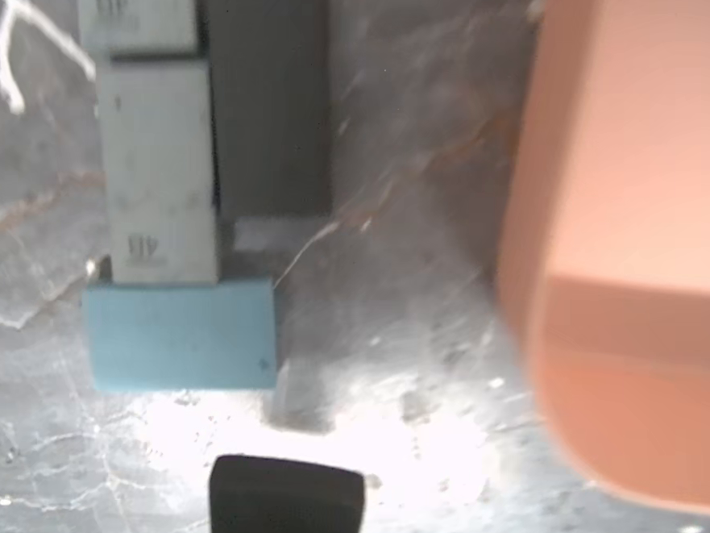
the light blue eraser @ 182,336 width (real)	0.9 inches.
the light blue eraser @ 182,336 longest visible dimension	1.7 inches.
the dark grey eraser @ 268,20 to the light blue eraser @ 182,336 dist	2.7 inches.
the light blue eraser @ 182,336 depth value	5.0 inches.
